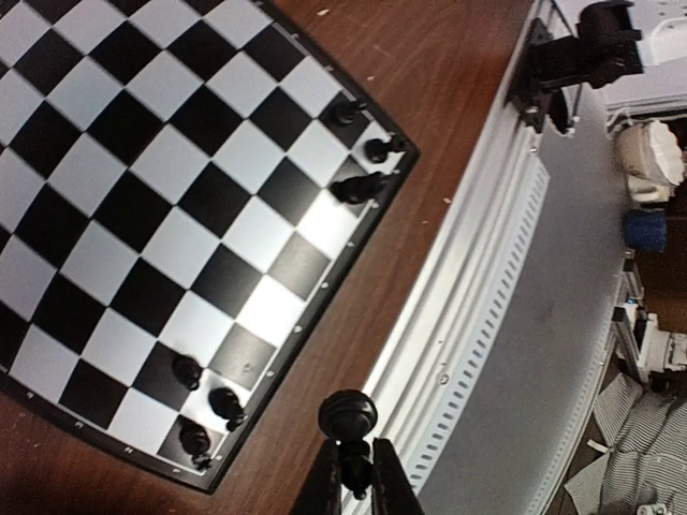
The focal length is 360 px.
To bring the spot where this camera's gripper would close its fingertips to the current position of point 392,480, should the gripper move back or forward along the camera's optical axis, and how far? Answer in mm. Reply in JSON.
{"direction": "back", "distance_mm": 23}

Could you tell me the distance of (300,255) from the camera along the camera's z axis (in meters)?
0.21

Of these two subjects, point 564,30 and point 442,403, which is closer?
point 442,403

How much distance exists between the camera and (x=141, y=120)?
0.15 m

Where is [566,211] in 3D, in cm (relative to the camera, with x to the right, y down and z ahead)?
(28.4, -7.5, 42.2)

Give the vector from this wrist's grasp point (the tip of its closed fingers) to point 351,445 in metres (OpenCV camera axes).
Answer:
(-0.002, -0.001, 0.003)

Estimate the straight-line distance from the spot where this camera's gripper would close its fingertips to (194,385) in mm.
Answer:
118

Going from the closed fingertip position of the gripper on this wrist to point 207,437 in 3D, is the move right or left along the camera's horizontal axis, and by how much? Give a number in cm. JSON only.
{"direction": "left", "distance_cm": 8.4}

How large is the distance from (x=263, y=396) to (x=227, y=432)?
32mm

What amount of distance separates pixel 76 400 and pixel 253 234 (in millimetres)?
136

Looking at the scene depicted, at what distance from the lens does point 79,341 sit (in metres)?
0.14

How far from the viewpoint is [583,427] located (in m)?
0.55

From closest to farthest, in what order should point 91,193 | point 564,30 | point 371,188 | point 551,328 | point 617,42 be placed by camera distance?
point 91,193, point 371,188, point 617,42, point 551,328, point 564,30

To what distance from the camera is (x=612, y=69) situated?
27.4 centimetres

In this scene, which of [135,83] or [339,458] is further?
[135,83]

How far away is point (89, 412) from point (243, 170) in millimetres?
159

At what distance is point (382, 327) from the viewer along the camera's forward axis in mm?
268

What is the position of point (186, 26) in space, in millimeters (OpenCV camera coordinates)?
(-95, -138, 160)

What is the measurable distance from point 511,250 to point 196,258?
301 millimetres

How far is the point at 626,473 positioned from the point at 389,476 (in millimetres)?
875

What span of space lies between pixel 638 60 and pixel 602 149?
29.8cm

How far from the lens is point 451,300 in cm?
30.6

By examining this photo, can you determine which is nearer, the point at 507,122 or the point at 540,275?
the point at 507,122

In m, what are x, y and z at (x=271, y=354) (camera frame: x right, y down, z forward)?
(-0.048, 0.050, 0.203)

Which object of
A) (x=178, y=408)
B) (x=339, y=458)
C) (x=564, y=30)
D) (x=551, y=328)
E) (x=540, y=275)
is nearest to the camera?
(x=339, y=458)

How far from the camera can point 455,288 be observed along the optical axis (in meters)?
0.31

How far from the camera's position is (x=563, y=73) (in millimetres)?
331
